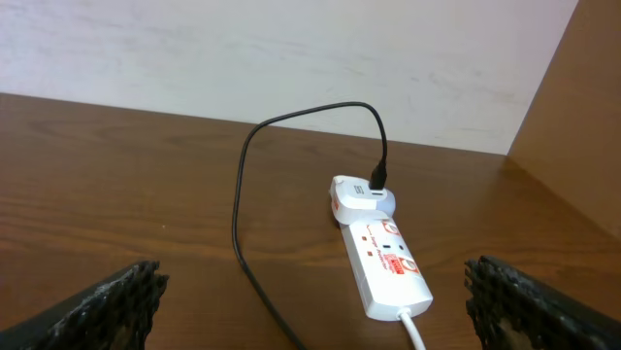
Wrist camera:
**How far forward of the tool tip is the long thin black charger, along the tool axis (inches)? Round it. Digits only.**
10

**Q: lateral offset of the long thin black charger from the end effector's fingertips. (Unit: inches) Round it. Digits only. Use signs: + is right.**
+3

